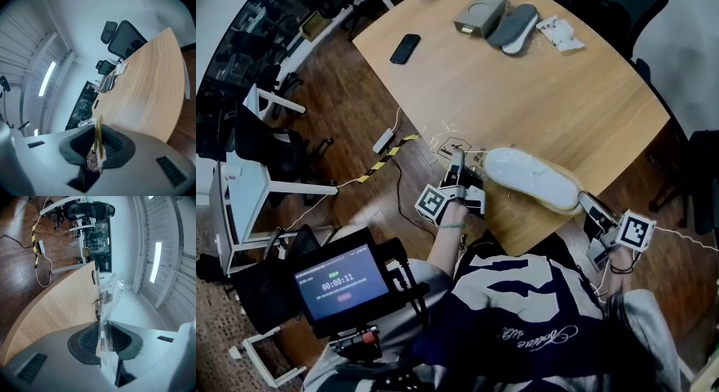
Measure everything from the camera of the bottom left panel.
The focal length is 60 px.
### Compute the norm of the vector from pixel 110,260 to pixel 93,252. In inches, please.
35.3in

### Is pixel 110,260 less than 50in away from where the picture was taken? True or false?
false

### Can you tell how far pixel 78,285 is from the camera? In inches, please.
8.2in

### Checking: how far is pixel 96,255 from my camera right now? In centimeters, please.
228.3cm

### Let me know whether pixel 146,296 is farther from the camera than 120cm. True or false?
true

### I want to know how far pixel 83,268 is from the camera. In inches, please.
11.1in

